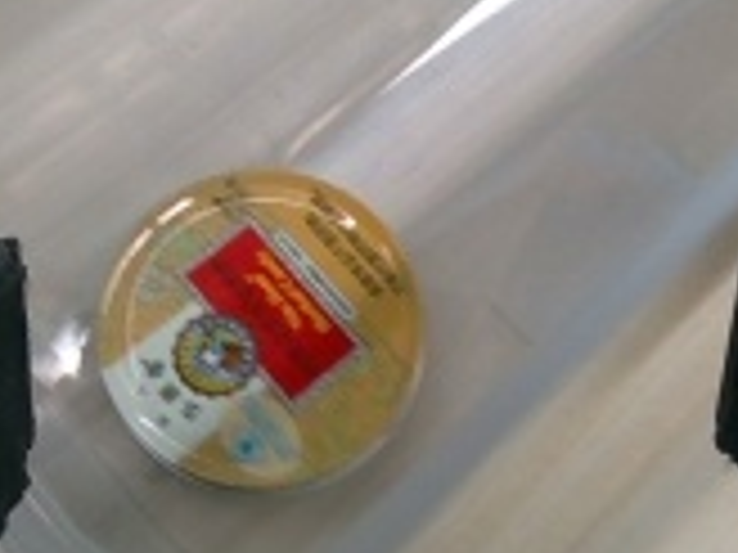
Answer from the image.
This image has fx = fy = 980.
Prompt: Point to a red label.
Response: (263,325)

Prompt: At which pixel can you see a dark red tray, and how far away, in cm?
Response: Dark red tray not found.

